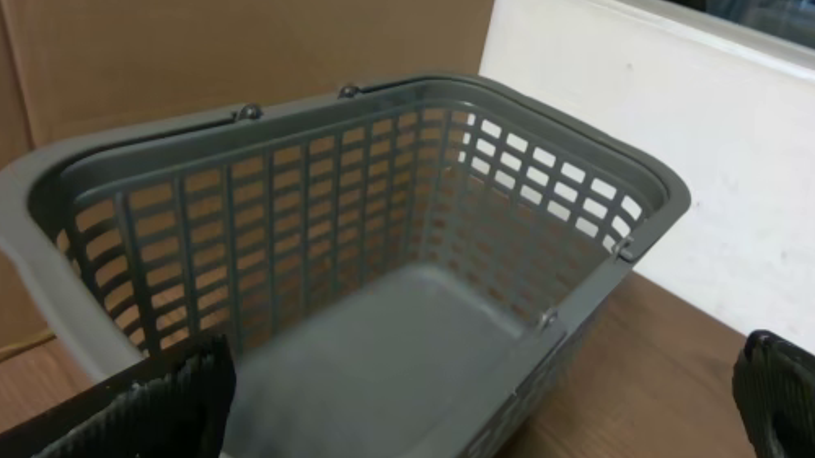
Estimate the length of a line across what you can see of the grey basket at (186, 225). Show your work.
Real size: about 32.6 cm
Opposite edges: (18, 269), (629, 269)
Size in the image = 629 - 18 = 611 px
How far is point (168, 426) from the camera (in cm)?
7.9
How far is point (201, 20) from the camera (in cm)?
48.5
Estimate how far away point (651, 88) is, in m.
0.727
